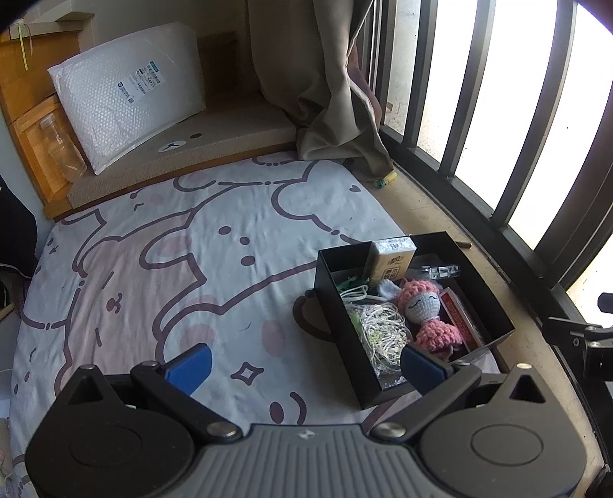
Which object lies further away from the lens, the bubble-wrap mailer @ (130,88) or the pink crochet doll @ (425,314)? bubble-wrap mailer
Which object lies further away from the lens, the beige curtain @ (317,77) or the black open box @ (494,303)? beige curtain
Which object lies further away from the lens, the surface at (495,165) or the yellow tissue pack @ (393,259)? surface at (495,165)
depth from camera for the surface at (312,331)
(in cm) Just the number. 33.9
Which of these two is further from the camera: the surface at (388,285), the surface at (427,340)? surface at (388,285)
